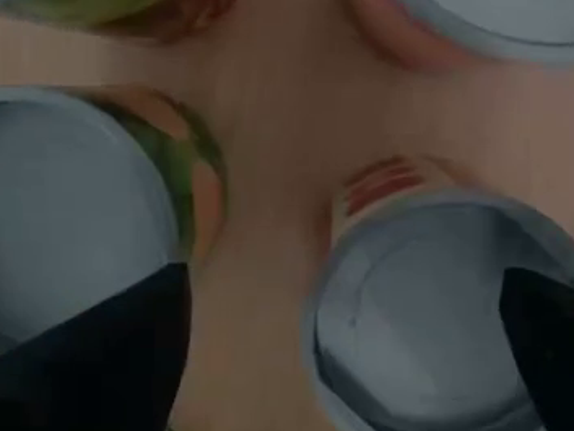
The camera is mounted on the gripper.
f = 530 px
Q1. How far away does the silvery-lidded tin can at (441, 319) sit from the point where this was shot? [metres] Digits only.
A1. 0.118

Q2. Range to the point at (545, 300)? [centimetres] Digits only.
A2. 8.9

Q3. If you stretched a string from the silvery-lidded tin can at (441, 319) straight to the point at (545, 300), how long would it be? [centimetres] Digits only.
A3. 3.2

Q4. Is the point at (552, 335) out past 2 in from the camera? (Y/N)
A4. Y

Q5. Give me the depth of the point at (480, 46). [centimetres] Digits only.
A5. 7.4

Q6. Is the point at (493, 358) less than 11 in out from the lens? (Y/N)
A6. Y

